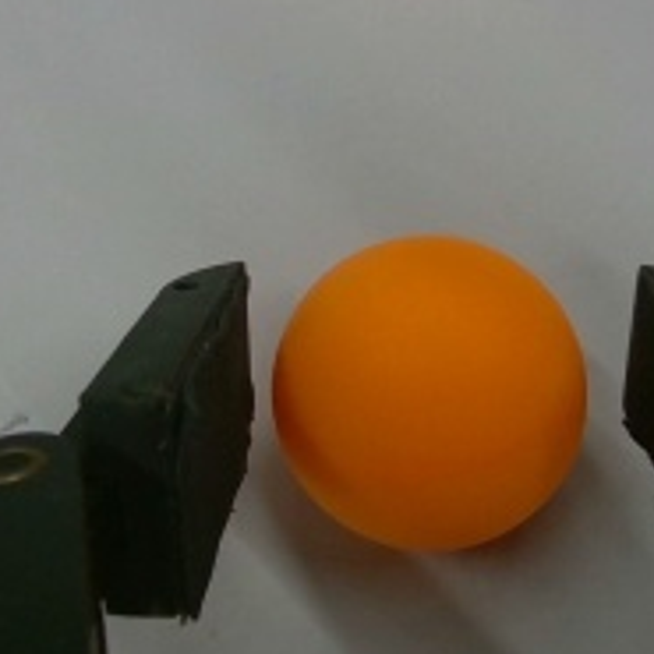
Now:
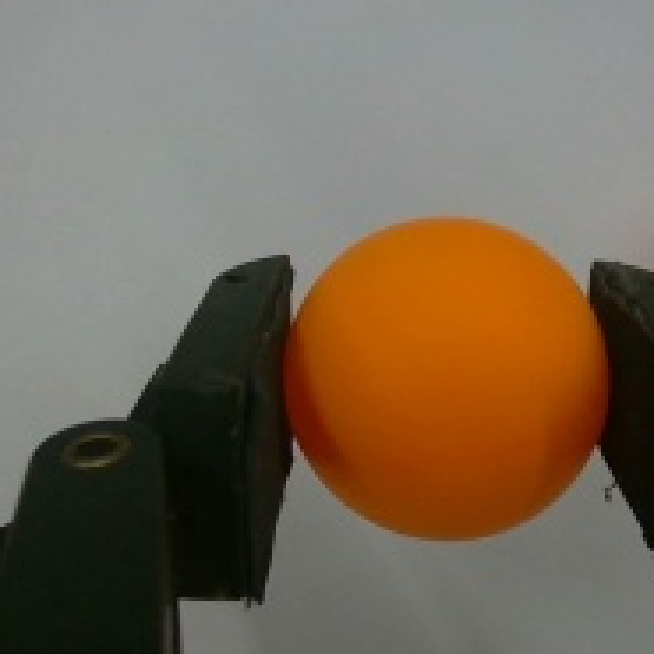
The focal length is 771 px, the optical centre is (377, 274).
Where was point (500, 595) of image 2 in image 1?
[114, 177]
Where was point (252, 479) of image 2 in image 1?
on the gripper
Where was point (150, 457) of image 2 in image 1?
on the gripper
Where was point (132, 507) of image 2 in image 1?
on the gripper
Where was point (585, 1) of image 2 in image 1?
out of view
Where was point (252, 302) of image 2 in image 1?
on the gripper
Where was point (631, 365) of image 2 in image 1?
on the gripper
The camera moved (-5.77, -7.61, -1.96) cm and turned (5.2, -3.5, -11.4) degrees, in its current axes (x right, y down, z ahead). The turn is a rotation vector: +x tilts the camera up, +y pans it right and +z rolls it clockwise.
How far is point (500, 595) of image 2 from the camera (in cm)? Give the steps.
Same point in image 1: (114, 177)
Lens distortion: small
Corrected for the turn = (114, 177) rotated by (-5.2, 3.5, 11.4) degrees = (184, 204)
Disparity in y = 204 - 595 = -391 px
Pixels from centre = 204 - 274 = -70 px
Depth = (focal length * move down - pixels from centre * move ahead) / disparity = (771 * (-7.61) - (-70) * (-1.96)) / (-391) = (-5867.31 - 137.2) / (-391) = -6004.51 / (-391) = 15.4 cm
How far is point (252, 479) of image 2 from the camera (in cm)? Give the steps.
Same point in image 1: it moves with the camera, so can't triangulate
Depth by eye ~ 7.3 cm
